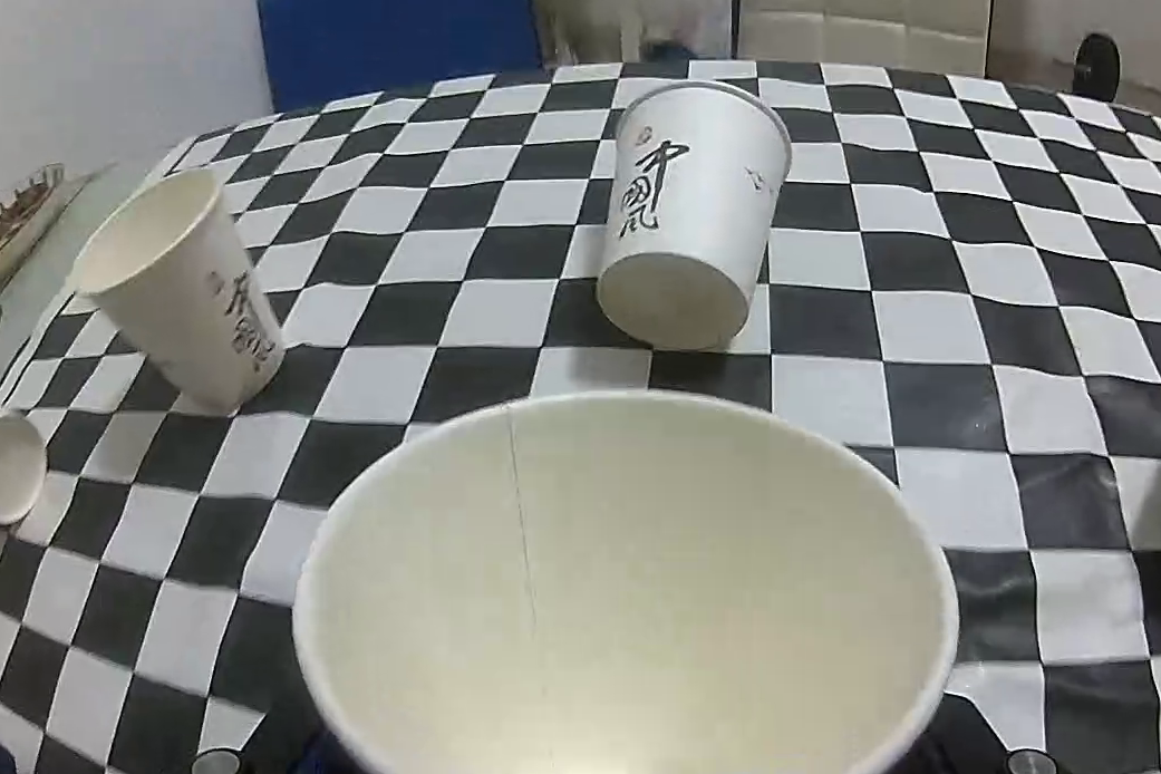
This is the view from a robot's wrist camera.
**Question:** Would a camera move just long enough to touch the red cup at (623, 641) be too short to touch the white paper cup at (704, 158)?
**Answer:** yes

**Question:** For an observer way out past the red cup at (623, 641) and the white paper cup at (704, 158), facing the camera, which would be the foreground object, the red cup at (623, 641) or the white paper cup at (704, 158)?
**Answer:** the white paper cup

